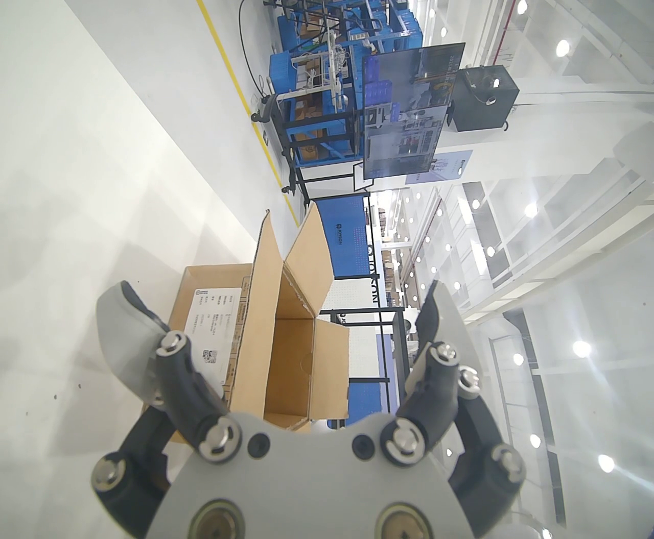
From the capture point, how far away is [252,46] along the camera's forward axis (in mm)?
2244

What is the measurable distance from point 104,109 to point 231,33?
2.417 meters

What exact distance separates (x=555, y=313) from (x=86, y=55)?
6.144 m

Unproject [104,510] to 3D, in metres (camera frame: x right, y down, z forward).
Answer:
(-0.217, 0.247, 0.223)

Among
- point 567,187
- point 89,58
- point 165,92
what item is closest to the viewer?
point 89,58

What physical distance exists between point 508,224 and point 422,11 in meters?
4.094

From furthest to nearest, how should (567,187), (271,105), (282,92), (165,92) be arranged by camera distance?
(567,187)
(282,92)
(271,105)
(165,92)

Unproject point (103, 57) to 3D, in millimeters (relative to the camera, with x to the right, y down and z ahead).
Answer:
(-240, -248, 250)

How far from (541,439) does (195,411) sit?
6.337 meters

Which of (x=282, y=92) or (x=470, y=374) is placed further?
(x=282, y=92)

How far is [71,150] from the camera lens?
225mm

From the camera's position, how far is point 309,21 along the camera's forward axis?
3199 millimetres

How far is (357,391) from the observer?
9.931 ft

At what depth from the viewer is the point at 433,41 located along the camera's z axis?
13.415ft

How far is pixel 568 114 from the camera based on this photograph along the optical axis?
2.847 meters

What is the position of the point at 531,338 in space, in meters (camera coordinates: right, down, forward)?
(4.158, 1.219, 4.421)

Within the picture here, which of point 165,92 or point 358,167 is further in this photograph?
point 358,167

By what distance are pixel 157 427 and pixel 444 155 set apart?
13.113 ft

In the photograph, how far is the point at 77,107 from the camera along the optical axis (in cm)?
22.8

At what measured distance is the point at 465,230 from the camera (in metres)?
5.194

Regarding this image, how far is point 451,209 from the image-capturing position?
17.628 ft

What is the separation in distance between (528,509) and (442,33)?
845.5cm

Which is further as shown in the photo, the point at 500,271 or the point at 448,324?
the point at 500,271
